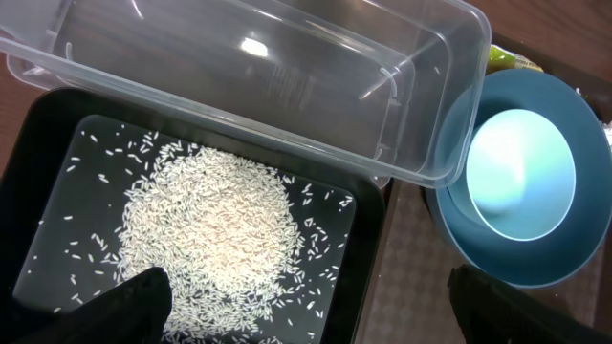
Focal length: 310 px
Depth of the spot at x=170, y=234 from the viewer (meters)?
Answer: 0.257 meters
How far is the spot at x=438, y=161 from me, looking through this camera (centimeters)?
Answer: 21.7 centimeters
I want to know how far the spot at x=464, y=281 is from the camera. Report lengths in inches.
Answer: 3.5 inches
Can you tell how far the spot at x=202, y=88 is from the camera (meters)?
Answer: 0.271 meters
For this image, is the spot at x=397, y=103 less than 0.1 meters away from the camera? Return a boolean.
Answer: false
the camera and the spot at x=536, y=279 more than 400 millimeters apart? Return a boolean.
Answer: false
